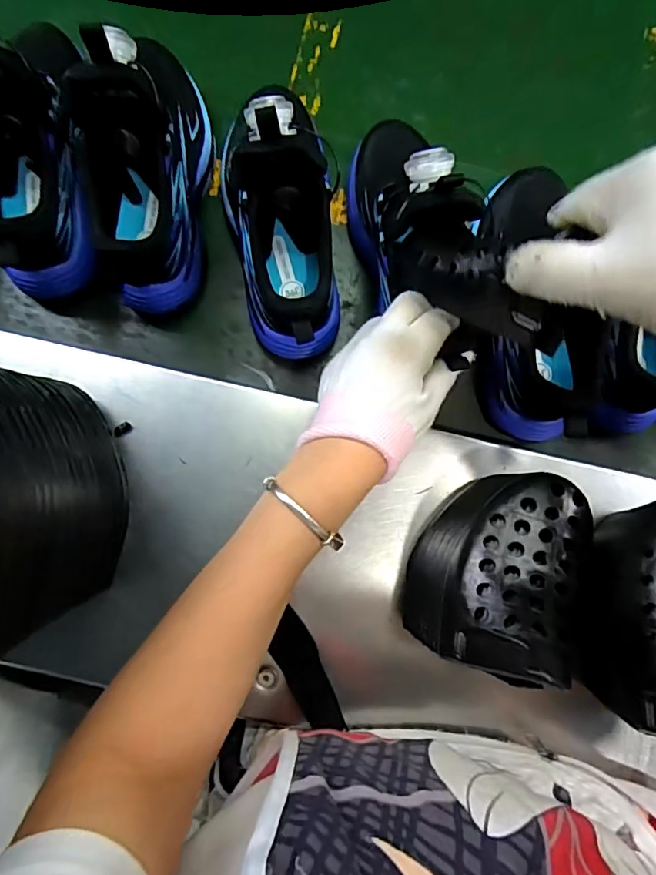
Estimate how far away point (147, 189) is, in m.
0.33
